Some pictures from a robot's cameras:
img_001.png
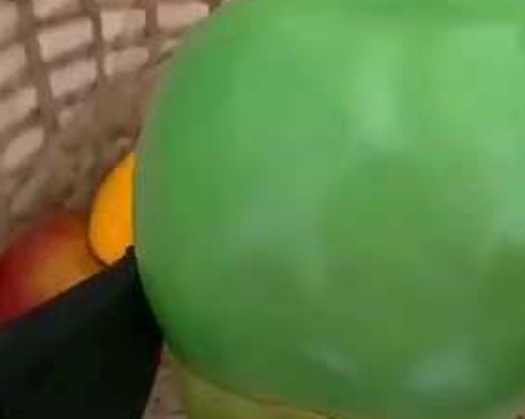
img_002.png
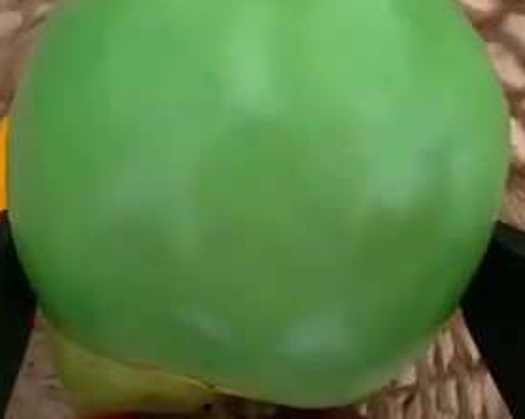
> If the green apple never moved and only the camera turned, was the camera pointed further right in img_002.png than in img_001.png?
yes
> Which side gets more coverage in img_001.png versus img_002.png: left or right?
left
